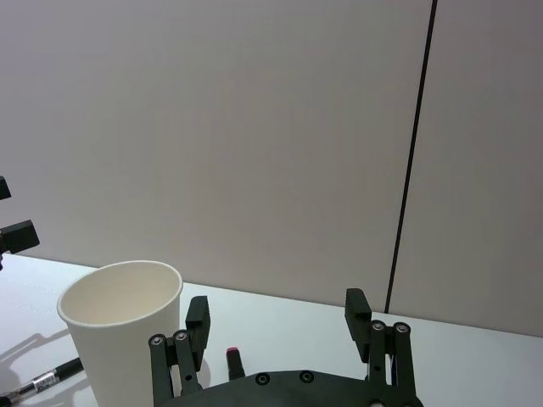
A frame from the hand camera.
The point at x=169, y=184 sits 43.1cm from the camera.
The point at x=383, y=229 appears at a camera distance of 37.5cm.
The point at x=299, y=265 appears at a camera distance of 42.2cm.
